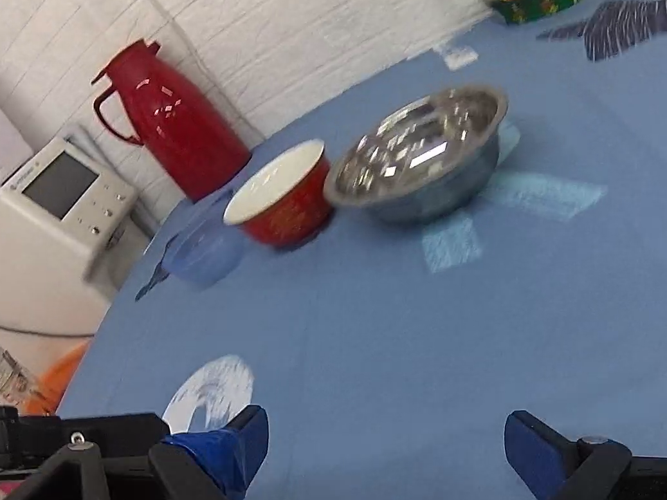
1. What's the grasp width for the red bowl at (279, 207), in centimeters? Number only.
8.7
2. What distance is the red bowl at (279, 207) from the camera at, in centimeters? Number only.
36.7
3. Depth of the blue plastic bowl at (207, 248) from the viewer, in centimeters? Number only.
43.0
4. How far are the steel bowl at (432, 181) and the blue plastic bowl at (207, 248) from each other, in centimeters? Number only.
24.9
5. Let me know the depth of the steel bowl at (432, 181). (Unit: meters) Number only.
0.282
